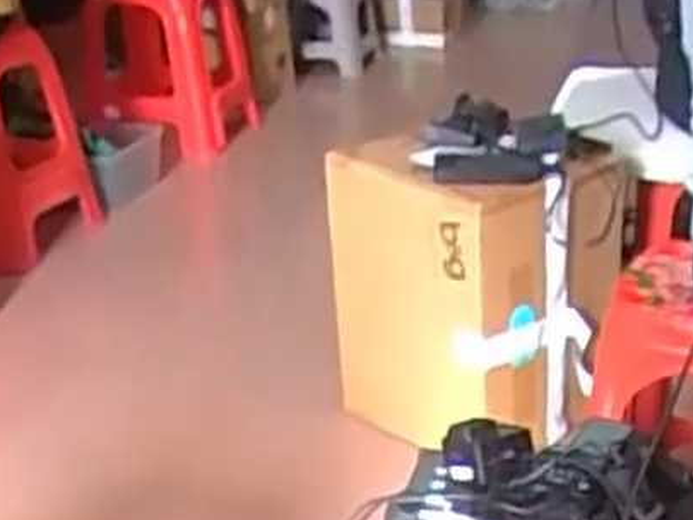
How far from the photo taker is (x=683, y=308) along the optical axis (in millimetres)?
1481

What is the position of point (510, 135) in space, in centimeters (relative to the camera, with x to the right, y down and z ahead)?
(24.9, -18.8, 193.1)

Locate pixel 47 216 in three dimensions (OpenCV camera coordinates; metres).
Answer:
(-0.622, -0.085, 2.839)

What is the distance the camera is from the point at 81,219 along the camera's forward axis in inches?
114.22

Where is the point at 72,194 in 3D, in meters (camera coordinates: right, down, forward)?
(-0.573, -0.134, 2.859)

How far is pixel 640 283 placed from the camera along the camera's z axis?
1553 mm

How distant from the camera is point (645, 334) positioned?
1.532 metres

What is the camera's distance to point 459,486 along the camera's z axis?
133.4cm

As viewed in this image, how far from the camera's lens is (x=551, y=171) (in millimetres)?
1910

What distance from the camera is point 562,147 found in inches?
73.81

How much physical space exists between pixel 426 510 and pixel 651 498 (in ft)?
0.779

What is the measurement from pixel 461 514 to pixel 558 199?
2.354 ft

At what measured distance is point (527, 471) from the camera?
1301 millimetres

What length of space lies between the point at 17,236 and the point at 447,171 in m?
1.213

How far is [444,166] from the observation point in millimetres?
1911
